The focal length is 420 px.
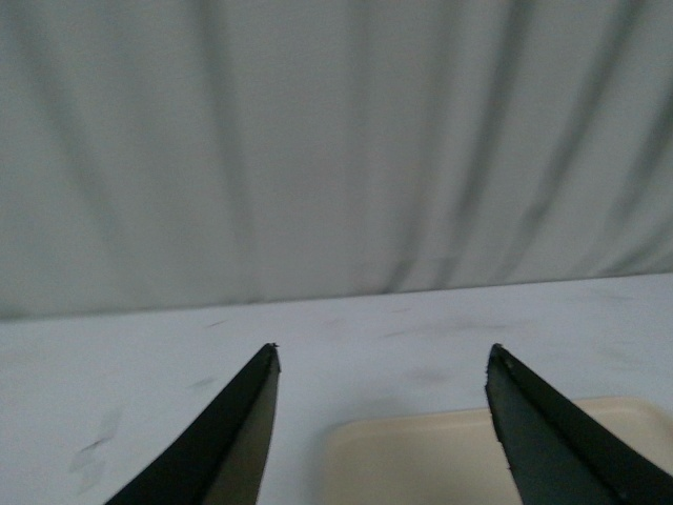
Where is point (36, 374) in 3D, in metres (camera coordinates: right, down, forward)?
(-0.304, 0.117, 0.421)

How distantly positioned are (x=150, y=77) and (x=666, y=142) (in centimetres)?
47.4

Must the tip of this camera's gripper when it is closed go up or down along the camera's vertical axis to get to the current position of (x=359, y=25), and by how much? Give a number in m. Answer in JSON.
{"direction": "up", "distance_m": 0.197}

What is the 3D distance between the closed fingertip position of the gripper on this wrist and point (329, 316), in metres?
0.39

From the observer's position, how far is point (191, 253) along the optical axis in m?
0.42

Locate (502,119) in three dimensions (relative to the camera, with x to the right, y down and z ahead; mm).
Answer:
(147, -124, 371)

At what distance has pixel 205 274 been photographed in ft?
1.45

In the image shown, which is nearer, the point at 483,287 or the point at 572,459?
the point at 572,459

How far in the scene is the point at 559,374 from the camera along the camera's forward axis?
423mm

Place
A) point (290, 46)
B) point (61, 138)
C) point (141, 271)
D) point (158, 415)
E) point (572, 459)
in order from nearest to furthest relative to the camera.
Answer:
point (572, 459) → point (290, 46) → point (61, 138) → point (158, 415) → point (141, 271)

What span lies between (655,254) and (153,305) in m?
0.61

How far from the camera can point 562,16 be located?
0.32 metres

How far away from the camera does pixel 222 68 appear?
31.1 centimetres

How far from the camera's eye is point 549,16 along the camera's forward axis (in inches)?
12.64

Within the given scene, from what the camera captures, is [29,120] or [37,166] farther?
[37,166]

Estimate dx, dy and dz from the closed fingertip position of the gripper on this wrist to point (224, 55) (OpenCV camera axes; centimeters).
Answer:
(-9.1, -17.0, 20.3)

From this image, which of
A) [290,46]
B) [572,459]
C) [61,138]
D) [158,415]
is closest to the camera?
[572,459]

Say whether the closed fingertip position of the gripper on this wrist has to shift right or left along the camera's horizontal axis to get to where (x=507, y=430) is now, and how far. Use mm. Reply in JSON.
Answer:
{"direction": "right", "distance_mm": 27}

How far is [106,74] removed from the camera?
0.30 m

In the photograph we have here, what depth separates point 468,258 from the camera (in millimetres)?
482

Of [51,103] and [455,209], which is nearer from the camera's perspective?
[51,103]

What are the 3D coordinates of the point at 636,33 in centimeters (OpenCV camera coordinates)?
(24.4, -18.3, 33.8)

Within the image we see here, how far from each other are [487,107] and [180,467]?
38.2 cm

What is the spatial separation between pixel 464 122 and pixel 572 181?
0.14 m

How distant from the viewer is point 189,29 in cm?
29.6

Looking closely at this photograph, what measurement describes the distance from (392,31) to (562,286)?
392mm

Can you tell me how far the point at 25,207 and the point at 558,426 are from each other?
1.419 ft
